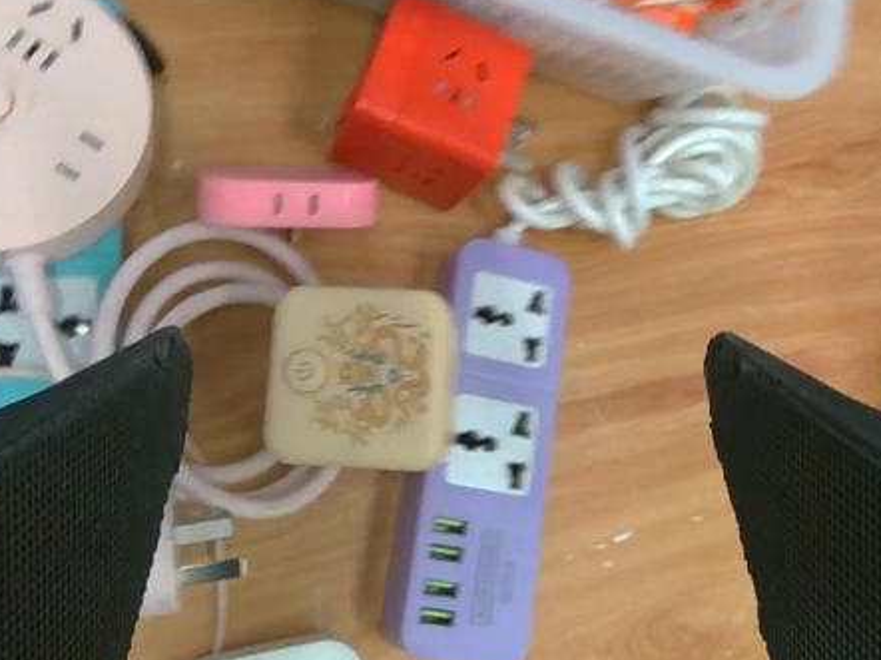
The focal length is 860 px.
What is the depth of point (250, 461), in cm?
31.4
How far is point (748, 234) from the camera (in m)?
0.43
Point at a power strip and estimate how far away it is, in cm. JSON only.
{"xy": [471, 509], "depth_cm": 31.9}
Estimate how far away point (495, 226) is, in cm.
38.7
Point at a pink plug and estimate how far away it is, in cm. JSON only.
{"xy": [254, 198], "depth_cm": 30.0}
